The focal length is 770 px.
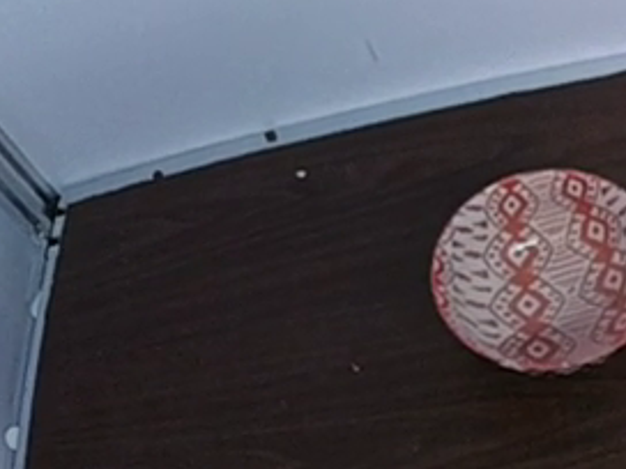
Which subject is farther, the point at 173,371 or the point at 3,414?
the point at 3,414

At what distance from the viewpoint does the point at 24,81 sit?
55.6 centimetres

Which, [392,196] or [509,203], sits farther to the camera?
[392,196]

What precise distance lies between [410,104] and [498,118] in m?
0.07

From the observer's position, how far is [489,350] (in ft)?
1.16

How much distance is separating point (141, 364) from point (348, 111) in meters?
0.23

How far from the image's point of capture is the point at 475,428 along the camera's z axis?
1.281ft

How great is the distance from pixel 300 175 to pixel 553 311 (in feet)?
0.69

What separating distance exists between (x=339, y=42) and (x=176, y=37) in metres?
0.11

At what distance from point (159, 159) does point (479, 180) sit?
264mm

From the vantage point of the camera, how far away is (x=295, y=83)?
0.56 metres

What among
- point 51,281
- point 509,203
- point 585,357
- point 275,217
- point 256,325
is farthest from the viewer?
point 51,281

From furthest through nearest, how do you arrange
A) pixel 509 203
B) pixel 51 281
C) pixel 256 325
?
pixel 51 281, pixel 256 325, pixel 509 203

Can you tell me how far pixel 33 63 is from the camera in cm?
54.3

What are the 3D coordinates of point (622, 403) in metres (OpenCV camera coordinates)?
(0.158, 0.087, 0.368)

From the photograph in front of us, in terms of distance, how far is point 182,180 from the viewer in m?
0.58

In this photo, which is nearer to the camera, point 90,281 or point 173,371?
point 173,371

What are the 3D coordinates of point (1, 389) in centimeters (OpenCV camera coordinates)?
(-23.5, 10.9, 54.0)

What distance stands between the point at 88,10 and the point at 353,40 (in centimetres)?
18.5

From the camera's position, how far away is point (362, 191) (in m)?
0.51

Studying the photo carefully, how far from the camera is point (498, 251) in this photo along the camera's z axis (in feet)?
1.38

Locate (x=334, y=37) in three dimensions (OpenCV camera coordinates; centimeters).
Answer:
(1.2, -13.6, 52.6)

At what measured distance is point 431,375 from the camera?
0.42 m
